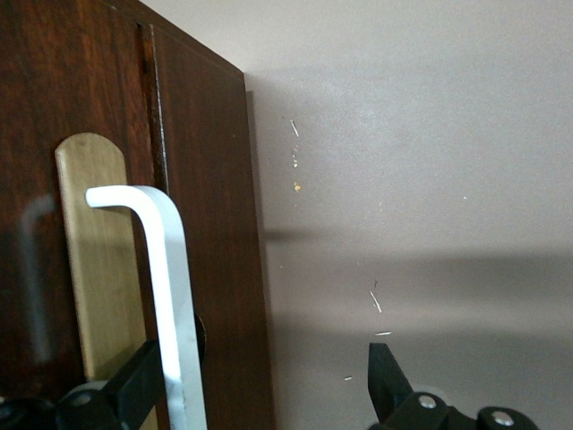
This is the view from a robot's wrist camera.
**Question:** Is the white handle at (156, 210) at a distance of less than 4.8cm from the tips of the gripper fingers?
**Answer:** No

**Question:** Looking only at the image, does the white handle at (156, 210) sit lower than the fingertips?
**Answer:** No

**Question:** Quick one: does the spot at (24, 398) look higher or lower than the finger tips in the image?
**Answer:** Lower

